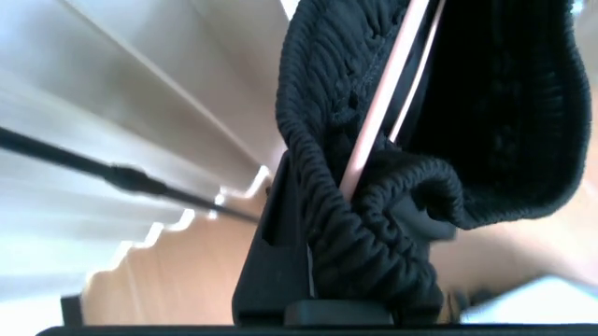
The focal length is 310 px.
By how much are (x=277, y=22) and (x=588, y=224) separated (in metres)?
1.111

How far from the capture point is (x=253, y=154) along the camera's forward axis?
0.950 meters

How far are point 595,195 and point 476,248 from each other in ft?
1.311

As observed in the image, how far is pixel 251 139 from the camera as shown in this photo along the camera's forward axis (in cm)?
86.5

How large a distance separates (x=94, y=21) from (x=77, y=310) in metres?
1.248

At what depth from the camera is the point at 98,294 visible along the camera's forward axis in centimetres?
130.2

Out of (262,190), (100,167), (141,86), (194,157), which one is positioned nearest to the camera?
(100,167)

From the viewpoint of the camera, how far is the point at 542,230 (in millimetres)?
969

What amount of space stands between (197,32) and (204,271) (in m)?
0.972

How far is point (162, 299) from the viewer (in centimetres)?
121.7

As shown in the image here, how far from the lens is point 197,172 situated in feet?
2.938

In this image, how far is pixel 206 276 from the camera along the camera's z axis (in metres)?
1.199

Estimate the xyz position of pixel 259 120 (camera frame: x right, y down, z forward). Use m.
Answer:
(-0.095, -0.128, 0.806)

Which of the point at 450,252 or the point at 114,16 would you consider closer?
the point at 114,16

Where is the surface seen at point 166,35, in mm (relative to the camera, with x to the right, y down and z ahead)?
(-200, -208, 472)

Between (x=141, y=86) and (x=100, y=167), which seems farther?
(x=141, y=86)

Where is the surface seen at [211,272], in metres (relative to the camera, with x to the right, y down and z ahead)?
(-0.329, 0.405, 1.200)

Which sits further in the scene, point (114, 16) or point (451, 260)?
point (451, 260)

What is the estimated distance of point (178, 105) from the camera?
0.620 m

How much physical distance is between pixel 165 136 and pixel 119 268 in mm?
932

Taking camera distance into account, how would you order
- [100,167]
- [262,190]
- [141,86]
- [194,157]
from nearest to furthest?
[100,167] → [141,86] → [194,157] → [262,190]

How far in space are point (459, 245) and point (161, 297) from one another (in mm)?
1138

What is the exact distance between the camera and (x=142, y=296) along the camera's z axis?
4.083 ft
